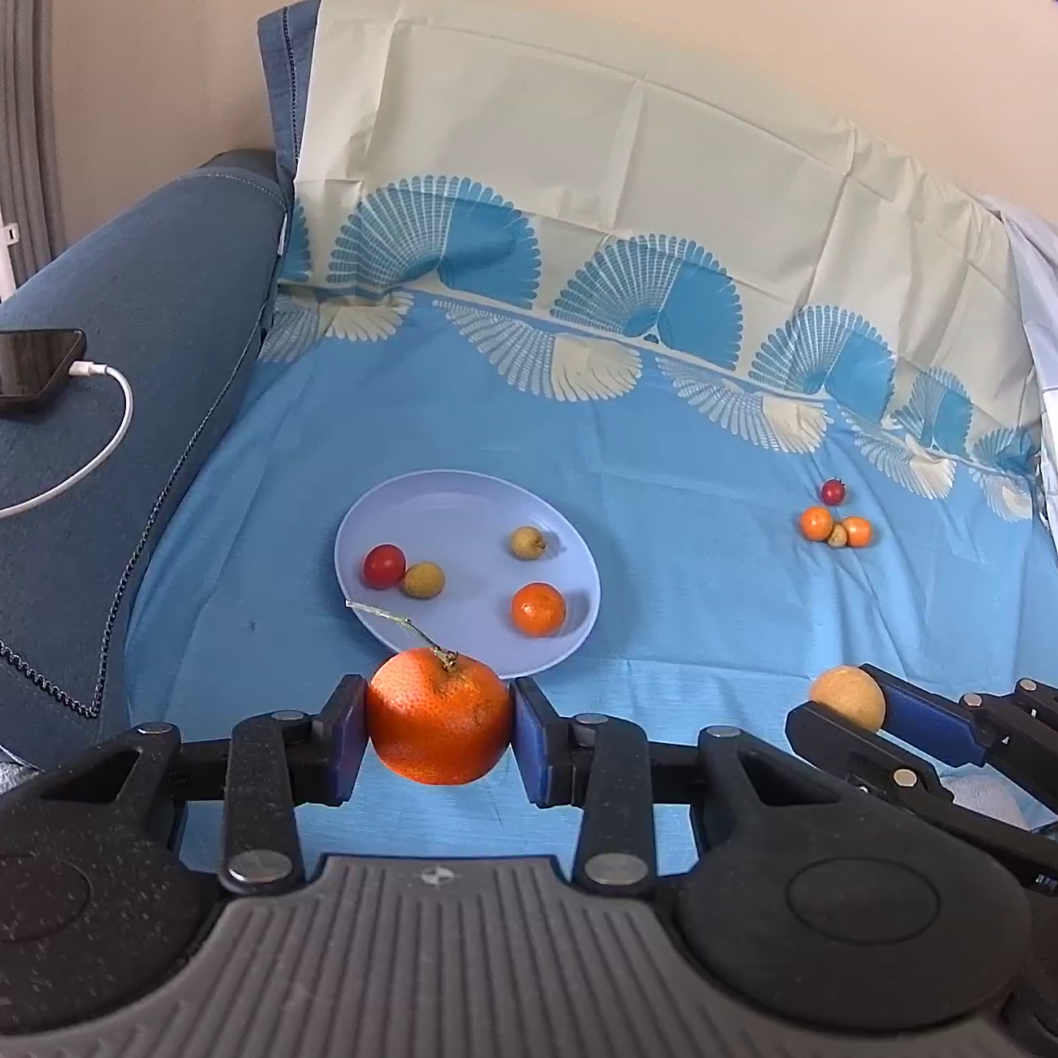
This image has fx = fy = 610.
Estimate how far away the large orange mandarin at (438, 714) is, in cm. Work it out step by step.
True size ≈ 2.9 cm
Edges: (423, 782), (452, 654)
Size in pixels = √((452 - 423)² + (782 - 654)²) = 131 px
Depth = focal length × true size / size in pixels = 610 × 2.9 / 131 = 13.5 cm
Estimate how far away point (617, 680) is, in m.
0.41
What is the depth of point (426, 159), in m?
0.59
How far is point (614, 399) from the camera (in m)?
0.65
